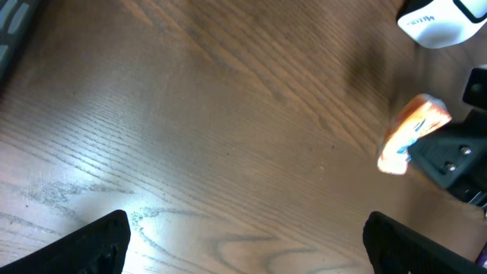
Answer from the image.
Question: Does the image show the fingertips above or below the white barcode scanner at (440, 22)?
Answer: below

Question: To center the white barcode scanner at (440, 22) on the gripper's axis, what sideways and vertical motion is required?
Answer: 25.4 centimeters right, 6.7 centimeters up

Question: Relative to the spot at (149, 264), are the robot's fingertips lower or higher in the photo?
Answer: higher

